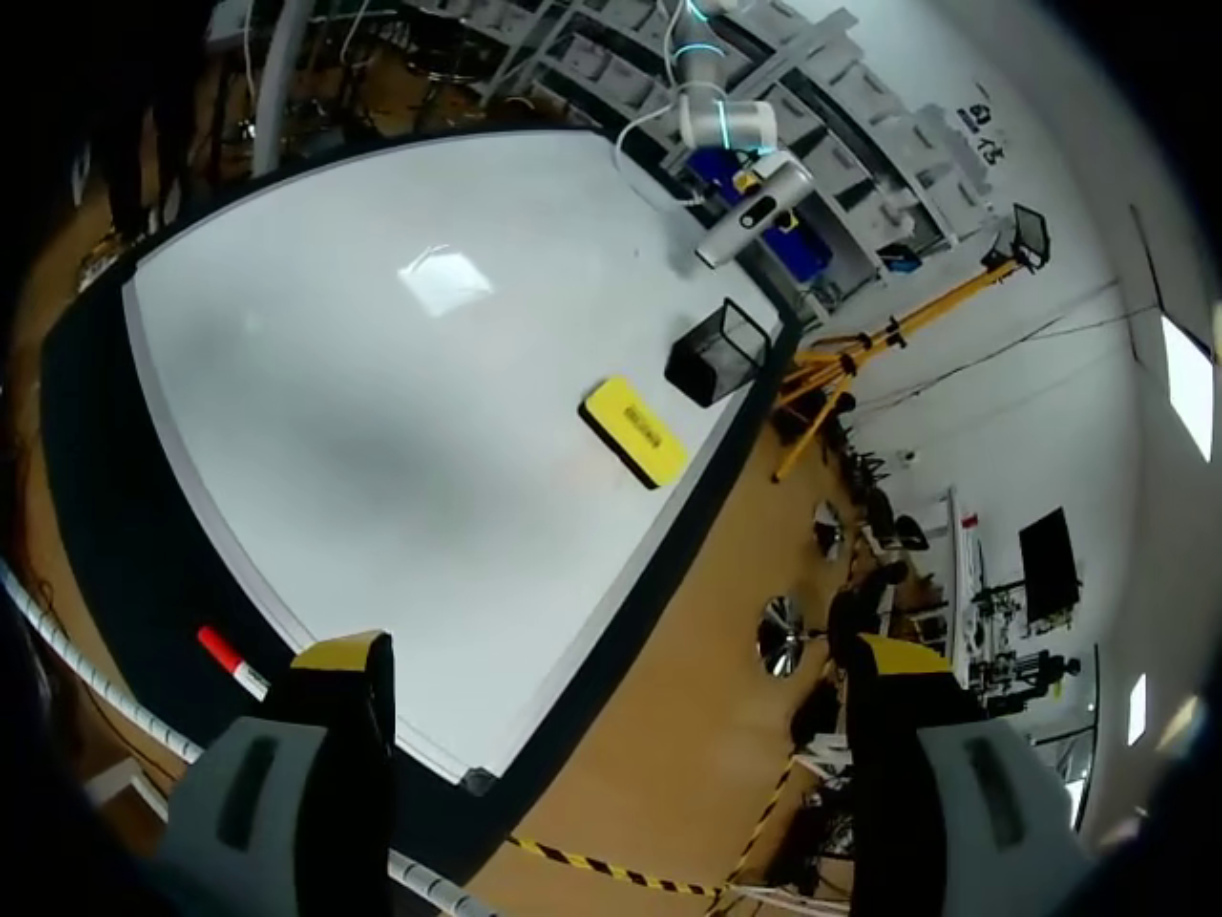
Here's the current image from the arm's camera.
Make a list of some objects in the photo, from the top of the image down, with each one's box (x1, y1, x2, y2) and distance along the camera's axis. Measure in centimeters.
- yellow tripod: [773, 204, 1050, 483]; 176.8 cm
- black mesh pen holder: [664, 298, 771, 407]; 40.7 cm
- yellow whiteboard eraser: [579, 376, 687, 489]; 36.3 cm

